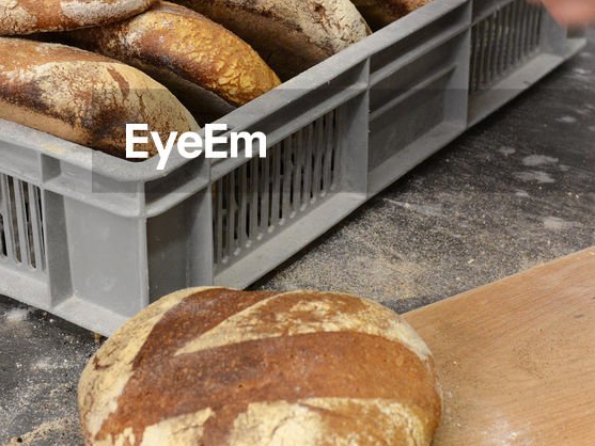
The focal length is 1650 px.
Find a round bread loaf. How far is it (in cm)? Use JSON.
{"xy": [259, 413], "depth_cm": 92.7}
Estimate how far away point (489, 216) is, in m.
1.27
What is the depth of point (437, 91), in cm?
137.6
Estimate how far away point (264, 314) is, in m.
0.99
